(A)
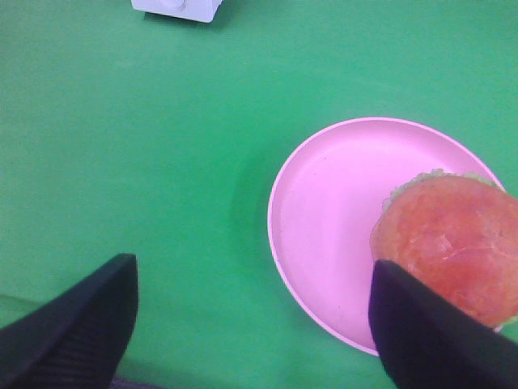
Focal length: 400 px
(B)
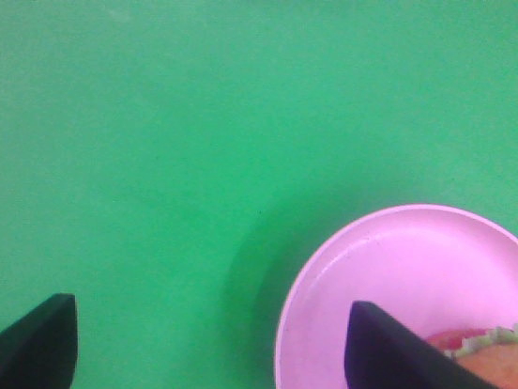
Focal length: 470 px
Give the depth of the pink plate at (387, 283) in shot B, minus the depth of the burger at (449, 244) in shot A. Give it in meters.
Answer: 0.068 meters.
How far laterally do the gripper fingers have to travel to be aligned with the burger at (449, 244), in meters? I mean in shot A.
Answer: 0.119 meters to the right.
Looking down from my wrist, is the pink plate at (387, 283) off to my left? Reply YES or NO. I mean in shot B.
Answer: NO.
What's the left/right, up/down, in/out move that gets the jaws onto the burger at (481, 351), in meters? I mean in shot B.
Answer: 0.147 meters to the right / 0.094 meters down / 0.111 meters forward.
